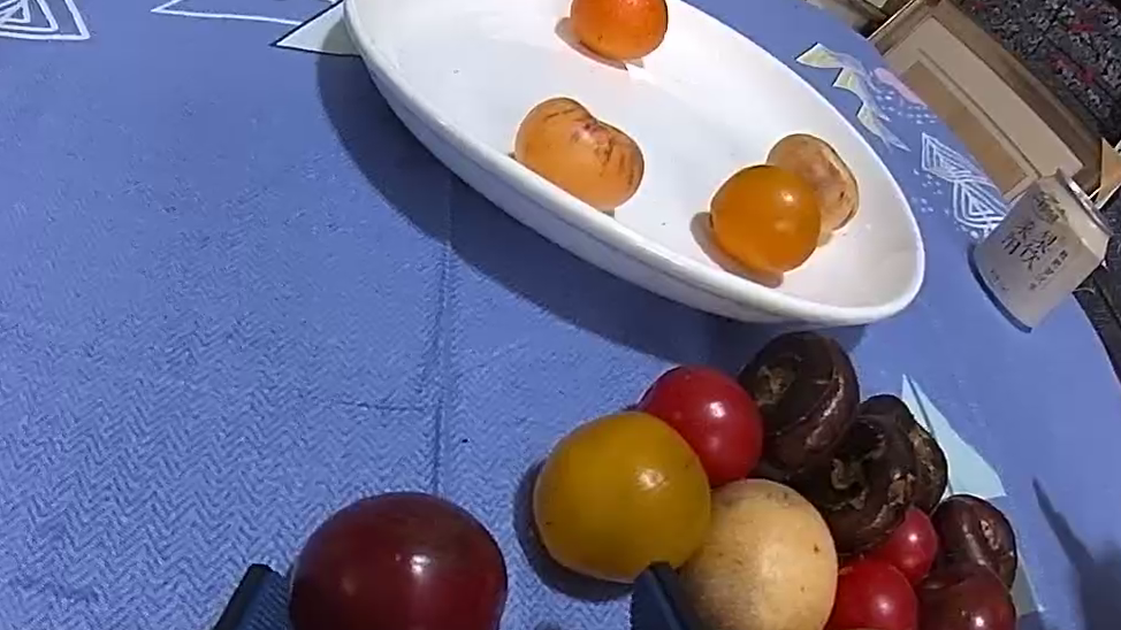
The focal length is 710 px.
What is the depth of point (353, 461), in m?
0.158
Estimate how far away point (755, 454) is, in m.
0.169
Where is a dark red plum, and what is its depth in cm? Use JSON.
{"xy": [398, 598], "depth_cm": 10.7}
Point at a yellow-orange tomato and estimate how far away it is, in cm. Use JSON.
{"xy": [619, 496], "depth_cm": 13.7}
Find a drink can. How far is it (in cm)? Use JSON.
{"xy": [1037, 252], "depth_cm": 30.5}
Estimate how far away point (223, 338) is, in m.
0.166
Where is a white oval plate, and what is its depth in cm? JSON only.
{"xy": [467, 4], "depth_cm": 28.8}
